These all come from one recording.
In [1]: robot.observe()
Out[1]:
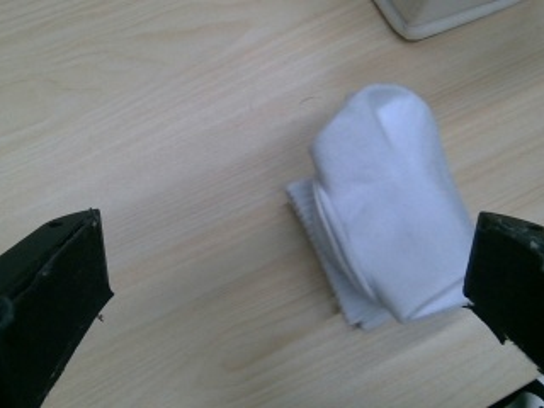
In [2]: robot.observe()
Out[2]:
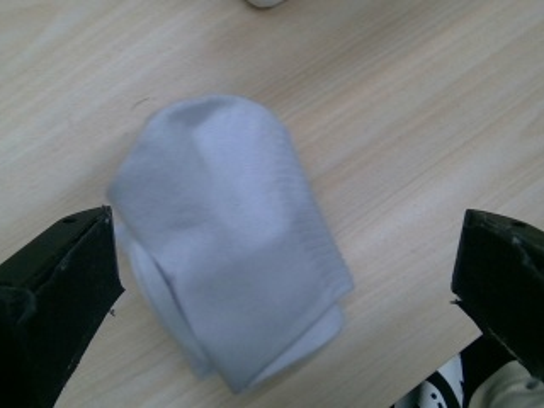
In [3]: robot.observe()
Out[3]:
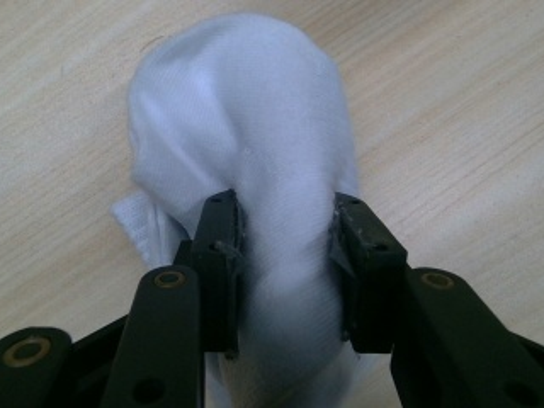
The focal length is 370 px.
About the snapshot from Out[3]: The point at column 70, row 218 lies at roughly 12.3 cm from the camera.
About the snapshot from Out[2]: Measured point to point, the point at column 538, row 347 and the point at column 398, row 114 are 13.2 cm apart.
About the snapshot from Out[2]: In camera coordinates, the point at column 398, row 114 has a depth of 18.4 cm.
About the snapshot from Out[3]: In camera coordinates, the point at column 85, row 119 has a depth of 12.4 cm.
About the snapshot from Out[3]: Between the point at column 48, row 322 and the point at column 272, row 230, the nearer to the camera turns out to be the point at column 272, row 230.
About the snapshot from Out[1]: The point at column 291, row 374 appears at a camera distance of 17.9 cm.
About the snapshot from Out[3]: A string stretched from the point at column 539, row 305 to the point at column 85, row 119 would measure 17.4 cm.
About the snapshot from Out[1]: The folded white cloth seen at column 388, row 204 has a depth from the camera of 15.7 cm.
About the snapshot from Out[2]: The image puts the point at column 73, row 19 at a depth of 16.4 cm.
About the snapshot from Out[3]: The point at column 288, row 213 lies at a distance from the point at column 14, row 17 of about 11.8 cm.
